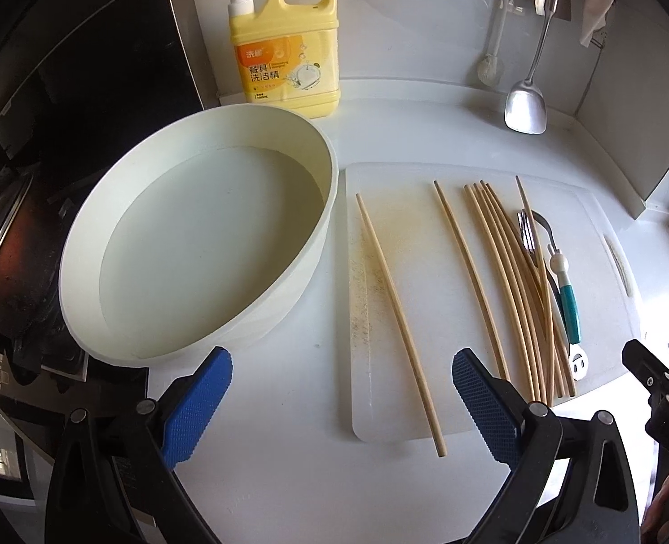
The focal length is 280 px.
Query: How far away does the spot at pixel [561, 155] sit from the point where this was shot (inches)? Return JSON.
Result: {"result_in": 13.0}
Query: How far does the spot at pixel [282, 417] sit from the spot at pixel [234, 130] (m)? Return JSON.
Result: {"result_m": 0.300}
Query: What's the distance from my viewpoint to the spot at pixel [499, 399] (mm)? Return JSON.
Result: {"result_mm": 68}
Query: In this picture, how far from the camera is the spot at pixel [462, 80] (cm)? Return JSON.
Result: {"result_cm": 35.7}
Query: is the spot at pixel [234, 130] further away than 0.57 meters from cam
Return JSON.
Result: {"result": false}
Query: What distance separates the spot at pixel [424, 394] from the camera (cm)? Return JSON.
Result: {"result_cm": 17.2}
